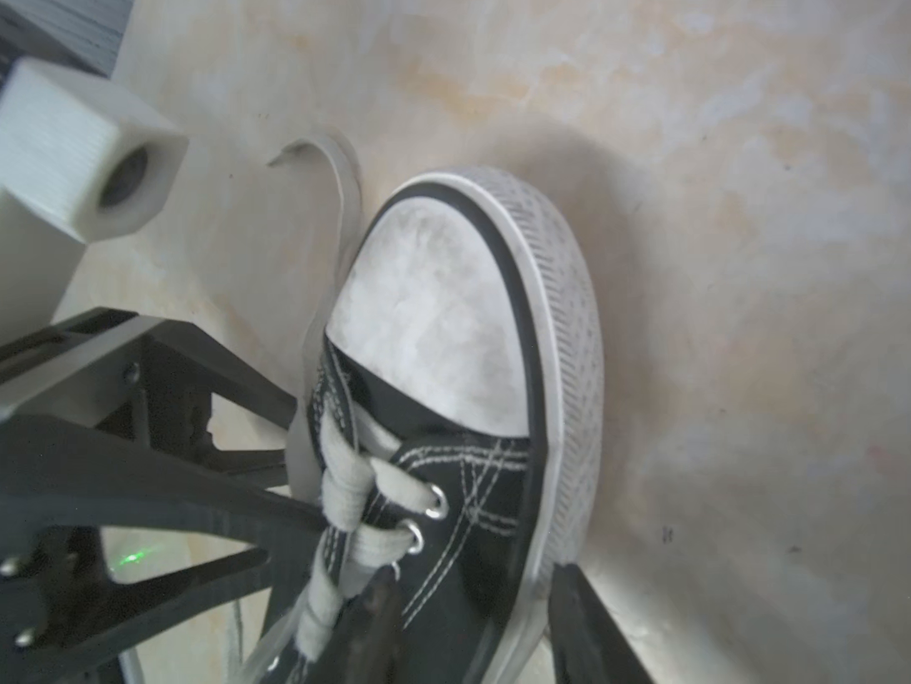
Question: How far apart are the fingertips and the eyelets at (442, 506) in cm? Use a full sentence.
Answer: The separation between the fingertips and the eyelets at (442, 506) measures 1.6 cm.

